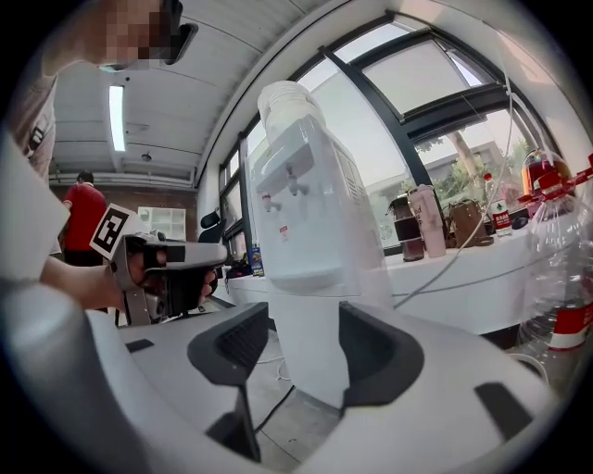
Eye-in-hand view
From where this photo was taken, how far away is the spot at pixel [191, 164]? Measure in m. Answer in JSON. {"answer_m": 2.521}
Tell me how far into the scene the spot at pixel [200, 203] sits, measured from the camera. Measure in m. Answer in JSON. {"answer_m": 2.578}
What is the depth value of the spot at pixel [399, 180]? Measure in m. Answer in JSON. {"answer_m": 0.662}
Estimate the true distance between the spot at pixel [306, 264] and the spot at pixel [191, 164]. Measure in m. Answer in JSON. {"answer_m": 3.726}
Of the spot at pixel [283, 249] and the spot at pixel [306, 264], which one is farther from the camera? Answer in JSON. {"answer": "spot at pixel [283, 249]"}
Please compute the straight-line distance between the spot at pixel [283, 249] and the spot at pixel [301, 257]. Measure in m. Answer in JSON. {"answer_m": 0.074}
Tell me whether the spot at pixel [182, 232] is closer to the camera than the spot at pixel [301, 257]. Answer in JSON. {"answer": false}
